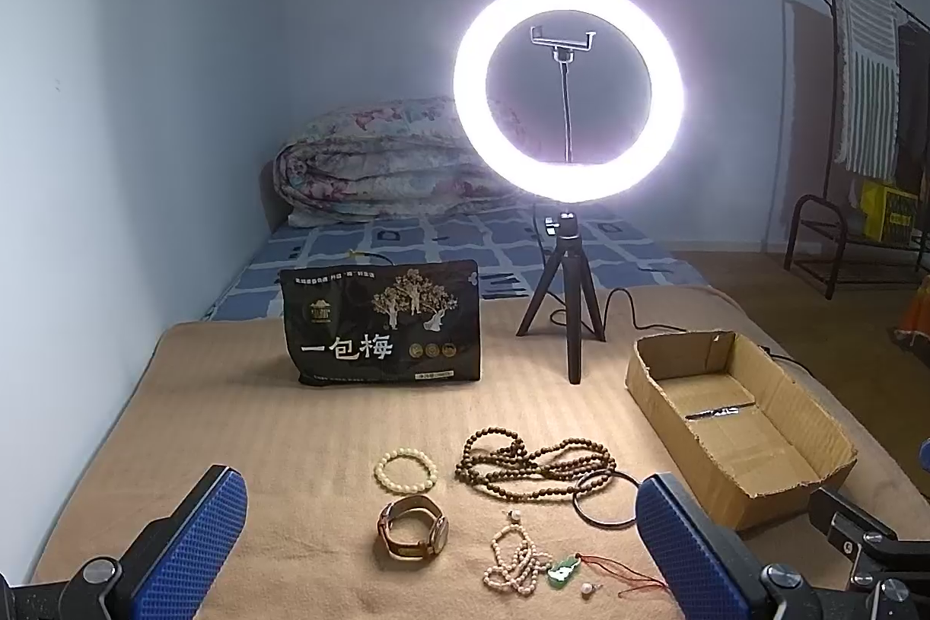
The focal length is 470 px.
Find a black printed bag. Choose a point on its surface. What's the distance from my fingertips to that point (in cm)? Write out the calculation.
Where the fingertips would meet: pixel (436, 462), depth ≈ 13.1 cm
Black printed bag: pixel (352, 321), depth ≈ 54.9 cm
Ahead = object depth - fingertip depth = 54.9 - 13.1 = 41.8 cm
Right of the fingertips ≈ -9.9 cm
Down from the fingertips ≈ -5.7 cm
Distance = sqrt(ahead^2 + right^2 + down^2) = sqrt(41.8^2 + (-9.9)^2 + (-5.7)^2) = 43.3 cm
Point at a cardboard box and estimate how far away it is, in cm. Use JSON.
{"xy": [746, 434], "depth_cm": 43.1}
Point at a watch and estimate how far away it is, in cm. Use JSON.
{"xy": [416, 506], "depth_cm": 39.5}
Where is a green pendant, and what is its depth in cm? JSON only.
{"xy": [564, 568], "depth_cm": 33.2}
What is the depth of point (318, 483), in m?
0.430
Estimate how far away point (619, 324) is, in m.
0.683
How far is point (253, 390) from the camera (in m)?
0.567
